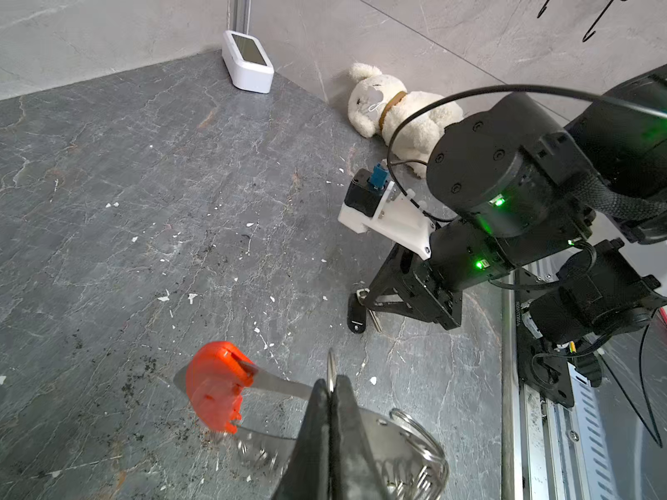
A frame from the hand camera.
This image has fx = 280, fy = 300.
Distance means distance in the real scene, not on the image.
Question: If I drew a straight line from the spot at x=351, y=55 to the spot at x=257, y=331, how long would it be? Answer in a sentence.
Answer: Going straight from the spot at x=351, y=55 to the spot at x=257, y=331 covers 585 mm.

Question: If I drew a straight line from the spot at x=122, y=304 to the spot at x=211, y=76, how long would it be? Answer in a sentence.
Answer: Going straight from the spot at x=122, y=304 to the spot at x=211, y=76 covers 455 mm.

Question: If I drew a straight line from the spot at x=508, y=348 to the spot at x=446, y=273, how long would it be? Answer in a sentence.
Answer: Going straight from the spot at x=508, y=348 to the spot at x=446, y=273 covers 222 mm.

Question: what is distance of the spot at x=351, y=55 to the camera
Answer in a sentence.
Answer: In camera coordinates, the spot at x=351, y=55 has a depth of 601 mm.

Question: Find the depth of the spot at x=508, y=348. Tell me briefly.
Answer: The spot at x=508, y=348 sits 387 mm from the camera.

